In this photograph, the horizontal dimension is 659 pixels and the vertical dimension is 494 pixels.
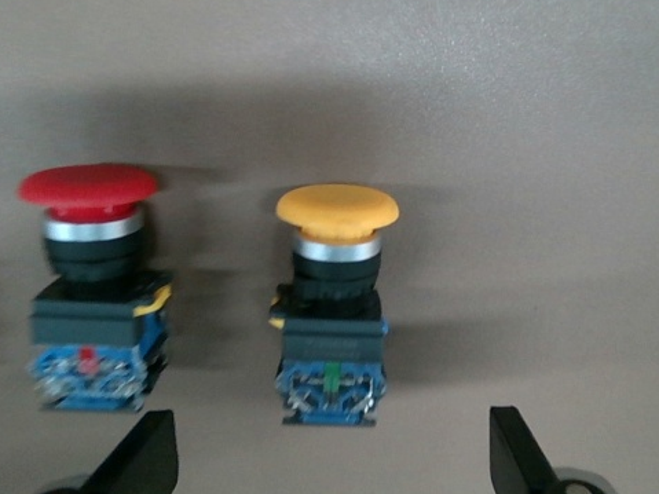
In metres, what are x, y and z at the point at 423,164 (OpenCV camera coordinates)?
(0.034, -0.030, 0.191)

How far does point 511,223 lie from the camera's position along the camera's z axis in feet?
0.645

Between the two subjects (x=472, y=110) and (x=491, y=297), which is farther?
(x=491, y=297)

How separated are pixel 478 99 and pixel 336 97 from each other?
0.050 meters

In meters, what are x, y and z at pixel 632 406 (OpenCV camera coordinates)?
(0.128, 0.068, 0.218)

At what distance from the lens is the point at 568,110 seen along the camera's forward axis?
0.604 ft

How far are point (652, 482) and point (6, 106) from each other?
0.298 m

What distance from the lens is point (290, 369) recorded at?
7.18 inches

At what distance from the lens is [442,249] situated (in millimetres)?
200

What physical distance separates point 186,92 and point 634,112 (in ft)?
0.526

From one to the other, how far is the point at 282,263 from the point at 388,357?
57 mm

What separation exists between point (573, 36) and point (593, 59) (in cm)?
1.1

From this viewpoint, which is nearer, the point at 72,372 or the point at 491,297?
the point at 72,372

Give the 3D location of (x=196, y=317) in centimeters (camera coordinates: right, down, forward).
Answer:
(-5.1, 2.7, 20.9)

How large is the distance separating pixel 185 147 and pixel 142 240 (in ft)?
0.116

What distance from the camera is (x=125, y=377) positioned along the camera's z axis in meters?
0.185

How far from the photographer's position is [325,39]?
179mm

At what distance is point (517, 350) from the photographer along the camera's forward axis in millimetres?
211

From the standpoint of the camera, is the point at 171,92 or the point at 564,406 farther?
the point at 564,406

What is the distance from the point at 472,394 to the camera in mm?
217

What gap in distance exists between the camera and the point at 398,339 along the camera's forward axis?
211mm
